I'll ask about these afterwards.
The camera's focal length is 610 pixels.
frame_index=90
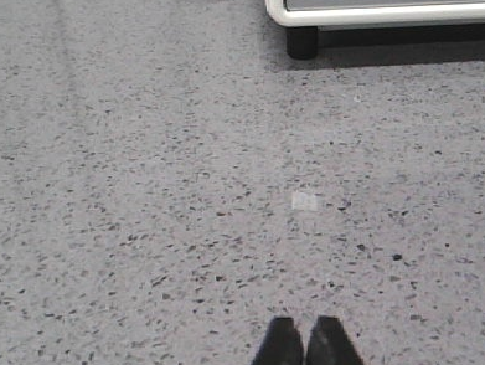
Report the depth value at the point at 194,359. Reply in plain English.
Maybe 17.3 cm.
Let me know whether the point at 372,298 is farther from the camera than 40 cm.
No
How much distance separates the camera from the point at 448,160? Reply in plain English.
Somewhere near 24.2 cm.
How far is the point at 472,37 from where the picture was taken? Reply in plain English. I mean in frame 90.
Close to 34.3 cm.
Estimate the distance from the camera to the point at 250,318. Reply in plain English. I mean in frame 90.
18.3 cm.
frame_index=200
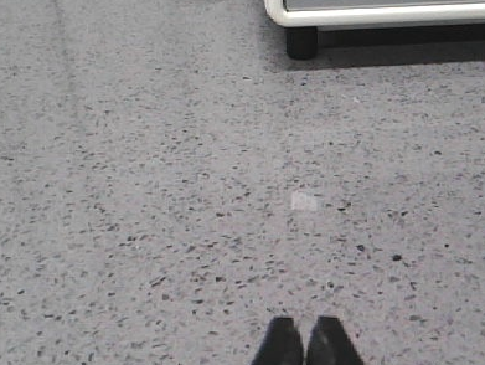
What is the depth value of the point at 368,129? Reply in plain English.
Close to 26.8 cm.
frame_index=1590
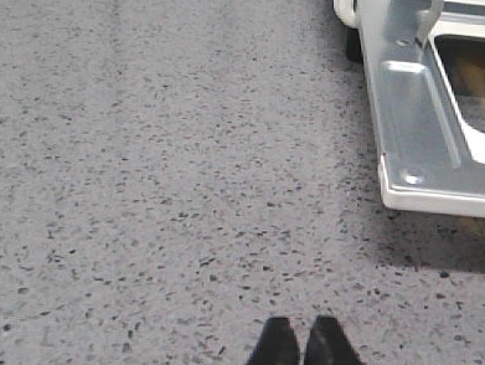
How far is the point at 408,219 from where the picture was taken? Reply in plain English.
That's 21.9 cm.
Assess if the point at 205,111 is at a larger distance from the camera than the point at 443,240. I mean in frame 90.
Yes
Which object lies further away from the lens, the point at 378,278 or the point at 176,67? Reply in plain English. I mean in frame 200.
The point at 176,67.
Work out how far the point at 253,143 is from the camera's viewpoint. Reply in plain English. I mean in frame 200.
I'd estimate 26.7 cm.
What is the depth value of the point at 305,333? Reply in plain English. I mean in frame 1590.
It's roughly 10.2 cm from the lens.
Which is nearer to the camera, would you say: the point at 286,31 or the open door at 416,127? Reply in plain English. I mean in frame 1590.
Should be the open door at 416,127.
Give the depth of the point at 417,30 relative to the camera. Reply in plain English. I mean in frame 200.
Close to 35.8 cm.
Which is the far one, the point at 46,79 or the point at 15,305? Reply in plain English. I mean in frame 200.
The point at 46,79, by depth.
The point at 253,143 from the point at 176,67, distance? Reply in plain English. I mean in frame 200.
9.7 cm
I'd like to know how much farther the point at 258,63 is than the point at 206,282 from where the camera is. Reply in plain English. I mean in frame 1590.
Roughly 13.8 cm.
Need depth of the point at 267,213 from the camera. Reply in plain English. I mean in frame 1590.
That's 22.1 cm.
